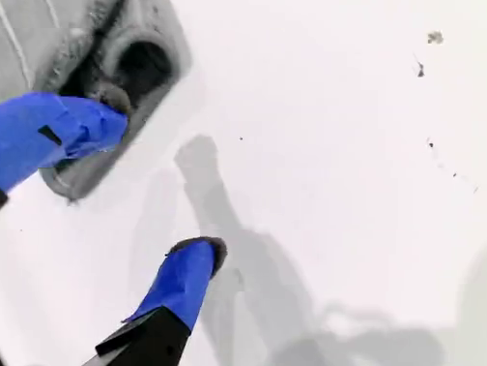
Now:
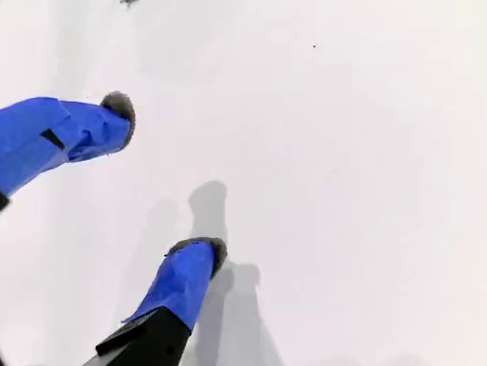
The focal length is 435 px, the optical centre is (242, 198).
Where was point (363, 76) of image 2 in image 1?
[330, 182]
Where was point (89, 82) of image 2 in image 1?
[63, 232]
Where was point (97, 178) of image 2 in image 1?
[109, 322]
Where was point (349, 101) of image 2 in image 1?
[326, 206]
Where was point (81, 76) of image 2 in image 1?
[52, 227]
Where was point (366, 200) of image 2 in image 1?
[377, 289]
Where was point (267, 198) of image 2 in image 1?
[286, 305]
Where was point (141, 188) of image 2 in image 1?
hidden
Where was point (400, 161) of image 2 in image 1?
[392, 249]
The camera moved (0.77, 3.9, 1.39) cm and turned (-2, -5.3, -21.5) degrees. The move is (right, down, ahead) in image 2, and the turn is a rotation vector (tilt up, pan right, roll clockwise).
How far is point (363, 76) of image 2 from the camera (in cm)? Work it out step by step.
Match in image 1: (330, 182)
Lens distortion: small
Without the rotation = (330, 182) rotated by (2, 5.3, 21.5) degrees = (375, 208)
Disparity in y = 208 − 76 = 132 px
Pixels from centre = 208 − 198 = 10 px
Depth = (focal length × move down − pixels from centre × move ahead) / disparity = (435 × 3.9 − 10 × 1.39) / 132 = (1696.5 − 13.9) / 132 = 1682.6 / 132 = 12.7 cm
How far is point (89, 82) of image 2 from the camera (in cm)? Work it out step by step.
Match in image 1: (63, 232)
Lens distortion: small
Without the rotation = (63, 232) rotated by (2, 5.3, 21.5) degrees = (110, 158)
Disparity in y = 158 − 82 = 76 px
Pixels from centre = 158 − 198 = -40 px
Depth = (focal length × move down − pixels from centre × move ahead) / disparity = (435 × 3.9 − (-40) × 1.39) / 76 = (1696.5 − (-55.6)) / 76 = 1752.1 / 76 = 23.1 cm
